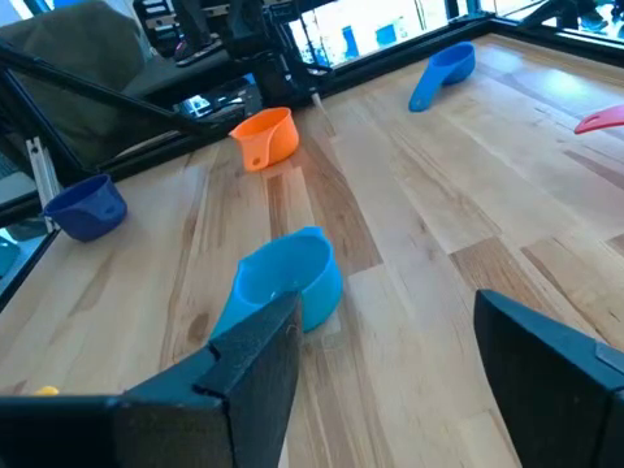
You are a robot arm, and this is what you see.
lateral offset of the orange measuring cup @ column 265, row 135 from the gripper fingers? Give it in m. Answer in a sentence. The TCP must translate sideways to align with the orange measuring cup @ column 265, row 135, by 0.114 m to the left.
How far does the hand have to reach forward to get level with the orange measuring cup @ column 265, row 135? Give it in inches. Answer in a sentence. Moving straight along its axis, the tool tip reaches the level of the orange measuring cup @ column 265, row 135 after 16.1 in.
